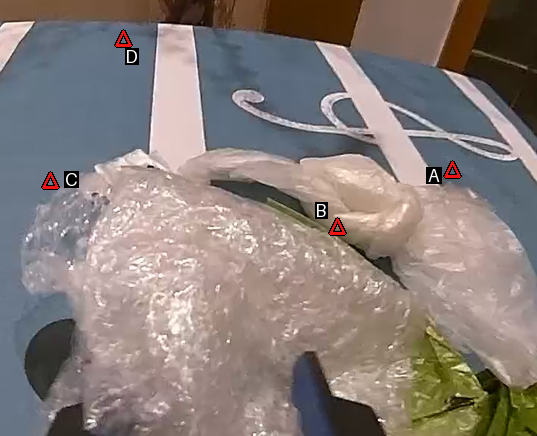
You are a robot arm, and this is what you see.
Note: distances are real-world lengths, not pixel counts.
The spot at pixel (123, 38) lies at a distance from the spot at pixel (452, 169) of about 24.7 centimeters.
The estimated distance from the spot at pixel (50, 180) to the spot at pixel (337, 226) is 12.6 centimeters.
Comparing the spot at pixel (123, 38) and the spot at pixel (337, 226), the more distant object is the spot at pixel (123, 38).
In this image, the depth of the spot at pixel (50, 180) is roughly 19.3 centimeters.
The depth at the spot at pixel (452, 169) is 27.4 centimeters.
